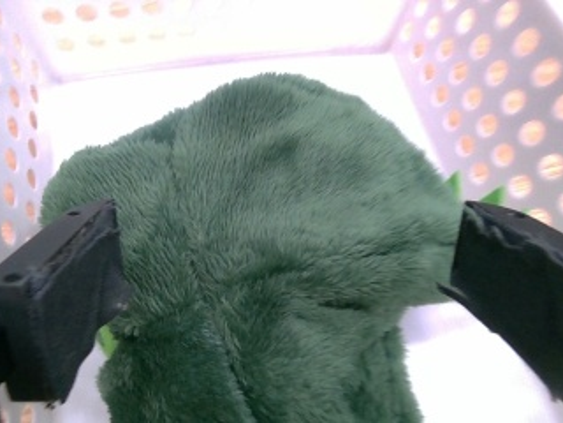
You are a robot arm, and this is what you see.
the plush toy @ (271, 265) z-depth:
102 millimeters
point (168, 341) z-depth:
96 millimeters
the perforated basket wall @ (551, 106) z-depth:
147 millimeters
